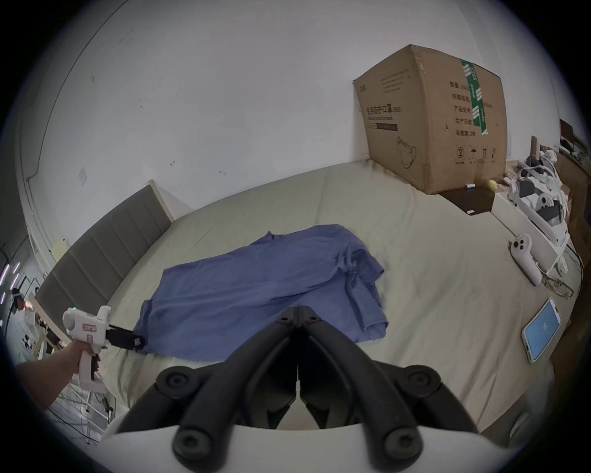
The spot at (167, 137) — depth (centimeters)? 85.7 cm
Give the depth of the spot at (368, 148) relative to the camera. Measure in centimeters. 94.1 cm
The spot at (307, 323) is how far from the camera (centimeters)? 8.5 cm
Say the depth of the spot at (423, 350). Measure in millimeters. 170 mm
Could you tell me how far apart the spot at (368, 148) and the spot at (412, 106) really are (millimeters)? 589 mm
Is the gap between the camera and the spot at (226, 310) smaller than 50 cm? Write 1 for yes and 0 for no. 1
